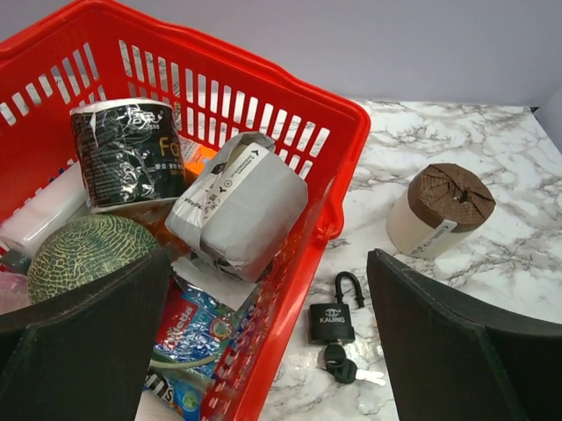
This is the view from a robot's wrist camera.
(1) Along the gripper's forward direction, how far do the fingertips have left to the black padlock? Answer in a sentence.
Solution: The gripper's remaining advance to be level with the black padlock is 97 mm.
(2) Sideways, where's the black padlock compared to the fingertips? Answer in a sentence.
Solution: The left/right displacement of the black padlock relative to the tool tip is 67 mm right.
